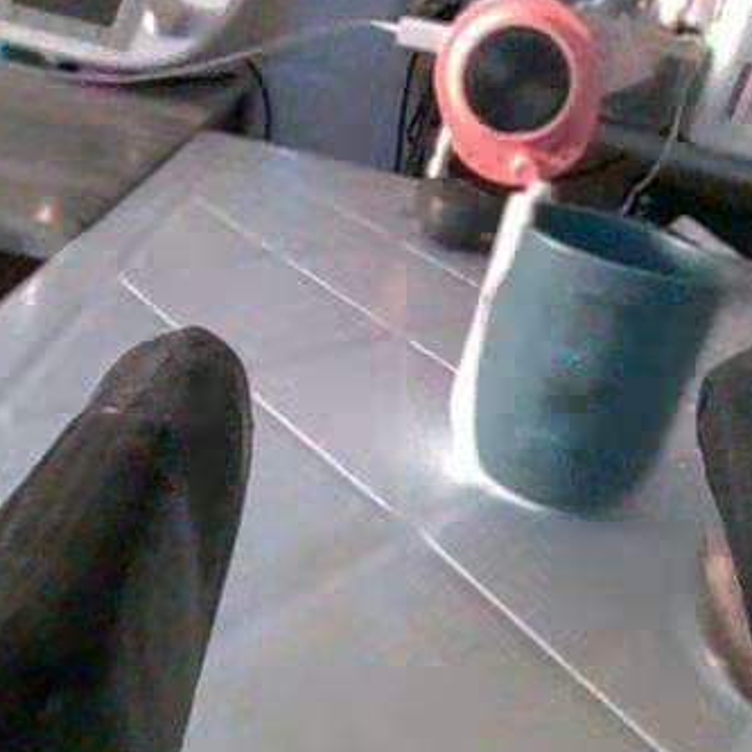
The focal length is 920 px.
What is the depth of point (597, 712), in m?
0.24
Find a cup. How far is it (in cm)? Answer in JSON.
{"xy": [581, 355], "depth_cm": 27.8}
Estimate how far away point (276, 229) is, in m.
0.57
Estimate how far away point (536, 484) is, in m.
0.30
